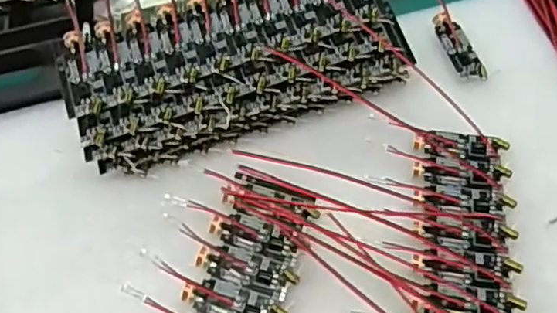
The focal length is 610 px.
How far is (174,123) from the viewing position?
0.968ft

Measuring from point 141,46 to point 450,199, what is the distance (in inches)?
6.59

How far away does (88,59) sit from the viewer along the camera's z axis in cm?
30.1

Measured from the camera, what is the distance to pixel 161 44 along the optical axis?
303 millimetres

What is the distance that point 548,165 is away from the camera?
29.4 cm

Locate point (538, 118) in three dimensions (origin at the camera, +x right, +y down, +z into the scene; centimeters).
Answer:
(13.3, -2.0, 30.5)

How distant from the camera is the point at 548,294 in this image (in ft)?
0.887

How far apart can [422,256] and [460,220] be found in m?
0.027

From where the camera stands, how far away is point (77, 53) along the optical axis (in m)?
0.302

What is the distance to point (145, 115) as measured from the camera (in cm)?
29.5

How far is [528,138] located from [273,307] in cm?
14.9

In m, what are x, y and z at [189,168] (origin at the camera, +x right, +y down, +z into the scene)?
(-0.043, 0.004, 0.303)

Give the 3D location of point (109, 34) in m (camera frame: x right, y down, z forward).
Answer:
(-0.085, -0.063, 0.304)

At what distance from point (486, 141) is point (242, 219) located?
0.411 feet

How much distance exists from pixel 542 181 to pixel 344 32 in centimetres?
12.0

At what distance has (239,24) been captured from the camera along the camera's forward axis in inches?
11.95

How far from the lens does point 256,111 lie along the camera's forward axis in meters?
0.300

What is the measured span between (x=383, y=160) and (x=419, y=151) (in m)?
0.019
